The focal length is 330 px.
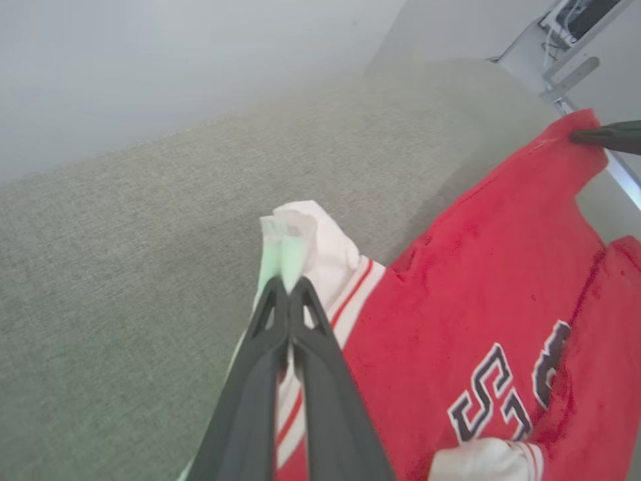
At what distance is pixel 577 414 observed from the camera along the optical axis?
0.219m

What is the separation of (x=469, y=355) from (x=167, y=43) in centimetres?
35.3

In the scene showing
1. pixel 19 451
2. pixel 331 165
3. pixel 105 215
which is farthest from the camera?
pixel 331 165

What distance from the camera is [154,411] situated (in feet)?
0.484

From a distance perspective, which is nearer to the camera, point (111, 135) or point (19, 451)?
point (19, 451)

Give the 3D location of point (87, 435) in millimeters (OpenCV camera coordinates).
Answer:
(-103, 87, 135)

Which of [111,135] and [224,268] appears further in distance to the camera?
[111,135]

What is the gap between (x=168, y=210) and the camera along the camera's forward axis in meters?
0.198

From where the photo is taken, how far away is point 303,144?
267 millimetres

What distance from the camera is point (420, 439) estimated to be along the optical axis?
0.574ft

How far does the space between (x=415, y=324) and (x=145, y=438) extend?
0.507 ft

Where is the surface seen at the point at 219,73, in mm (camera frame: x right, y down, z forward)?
(-113, -188, 347)

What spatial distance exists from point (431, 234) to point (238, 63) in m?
0.283

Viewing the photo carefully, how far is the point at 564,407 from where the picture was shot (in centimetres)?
22.0

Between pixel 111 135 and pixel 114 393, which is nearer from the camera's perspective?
pixel 114 393

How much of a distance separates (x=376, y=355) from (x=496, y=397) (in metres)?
0.087

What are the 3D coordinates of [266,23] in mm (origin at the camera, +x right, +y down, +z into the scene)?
(-56, -230, 329)

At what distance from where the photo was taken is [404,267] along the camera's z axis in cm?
22.3

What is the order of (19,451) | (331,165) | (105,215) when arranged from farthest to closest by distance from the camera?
(331,165)
(105,215)
(19,451)

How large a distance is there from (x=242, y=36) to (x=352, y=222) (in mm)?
241

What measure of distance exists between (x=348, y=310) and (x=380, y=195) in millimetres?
114

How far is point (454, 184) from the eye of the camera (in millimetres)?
306

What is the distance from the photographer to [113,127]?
32.2cm
